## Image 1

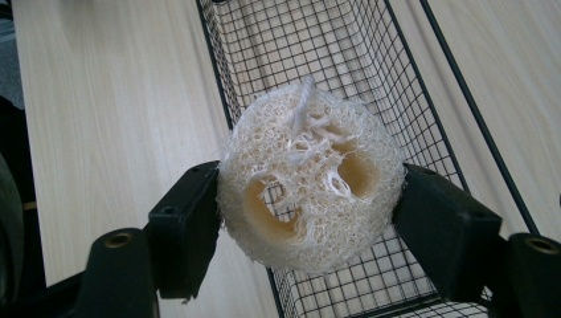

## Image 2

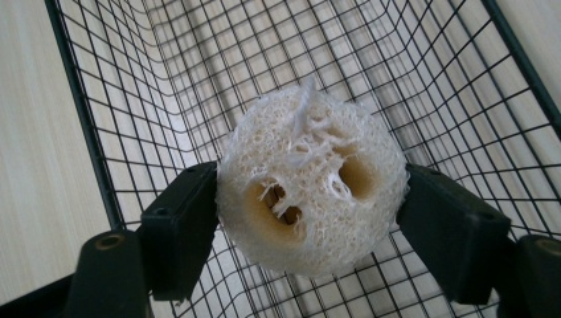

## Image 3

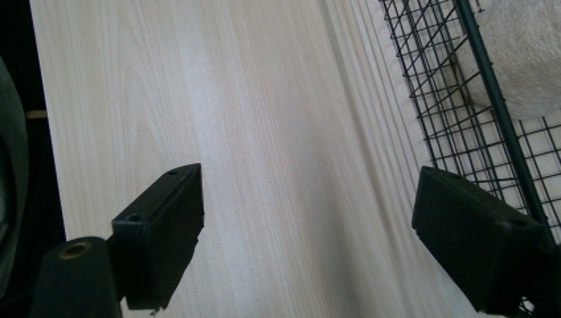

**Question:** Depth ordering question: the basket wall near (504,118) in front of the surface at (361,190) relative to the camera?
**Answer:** yes

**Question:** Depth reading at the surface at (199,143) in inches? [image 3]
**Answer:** about 7.5 in

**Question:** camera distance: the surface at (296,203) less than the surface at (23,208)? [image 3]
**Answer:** yes

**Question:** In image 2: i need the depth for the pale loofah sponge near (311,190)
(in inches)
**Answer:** about 3.0 in

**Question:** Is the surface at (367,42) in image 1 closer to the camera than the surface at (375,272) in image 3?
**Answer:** no

